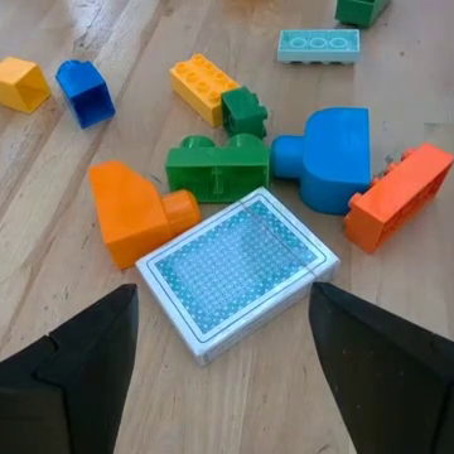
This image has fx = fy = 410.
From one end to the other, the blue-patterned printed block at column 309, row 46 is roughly 64 mm.
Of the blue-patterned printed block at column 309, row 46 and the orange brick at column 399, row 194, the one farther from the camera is the blue-patterned printed block.
